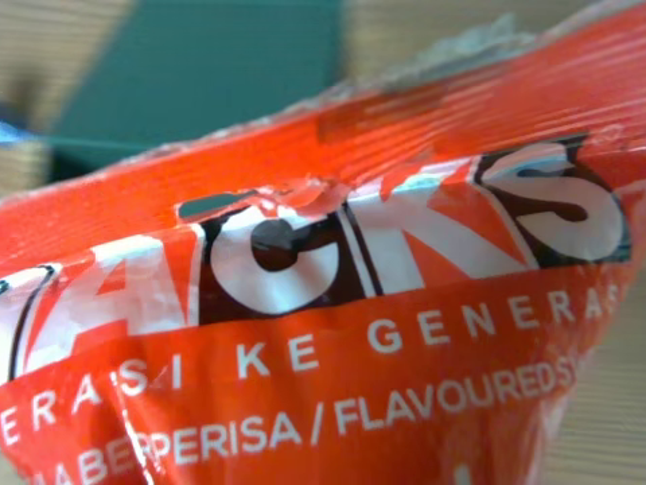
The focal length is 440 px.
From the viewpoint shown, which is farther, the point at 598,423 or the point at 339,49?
the point at 339,49

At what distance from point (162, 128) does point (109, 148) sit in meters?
0.04

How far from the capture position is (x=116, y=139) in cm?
30.8

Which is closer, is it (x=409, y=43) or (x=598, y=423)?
(x=598, y=423)

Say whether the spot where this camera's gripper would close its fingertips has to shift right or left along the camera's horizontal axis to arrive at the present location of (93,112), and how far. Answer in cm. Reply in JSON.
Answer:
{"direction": "left", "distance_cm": 17.2}

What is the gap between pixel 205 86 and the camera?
0.36m

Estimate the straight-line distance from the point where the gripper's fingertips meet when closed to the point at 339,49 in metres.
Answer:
0.34

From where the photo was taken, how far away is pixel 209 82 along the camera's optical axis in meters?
0.36

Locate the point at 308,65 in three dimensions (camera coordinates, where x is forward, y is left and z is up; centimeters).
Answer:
(36.7, 1.2, 14.9)

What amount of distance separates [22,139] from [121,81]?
0.12m

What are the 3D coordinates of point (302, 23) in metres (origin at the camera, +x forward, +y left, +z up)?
(0.373, 0.018, 0.188)

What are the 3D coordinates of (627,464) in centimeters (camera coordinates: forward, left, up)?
(31.5, -21.8, -15.9)

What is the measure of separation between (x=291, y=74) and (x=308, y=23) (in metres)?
0.05

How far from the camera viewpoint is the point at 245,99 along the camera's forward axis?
1.200ft

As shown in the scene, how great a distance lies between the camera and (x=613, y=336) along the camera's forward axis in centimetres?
32.5

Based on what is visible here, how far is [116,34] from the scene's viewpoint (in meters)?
0.40

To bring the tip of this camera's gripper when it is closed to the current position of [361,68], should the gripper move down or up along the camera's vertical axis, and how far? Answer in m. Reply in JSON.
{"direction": "up", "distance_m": 0.182}

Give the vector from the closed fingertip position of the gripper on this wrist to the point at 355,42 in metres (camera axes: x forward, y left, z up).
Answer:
(0.276, -0.030, 0.205)

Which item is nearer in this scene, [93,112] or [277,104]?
[93,112]

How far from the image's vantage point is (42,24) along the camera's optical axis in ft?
1.34

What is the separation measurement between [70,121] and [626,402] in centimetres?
45.7

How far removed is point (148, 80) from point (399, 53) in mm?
211

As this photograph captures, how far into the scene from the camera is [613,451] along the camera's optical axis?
317 millimetres

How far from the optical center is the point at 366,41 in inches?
14.55

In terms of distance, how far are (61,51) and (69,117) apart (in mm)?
131
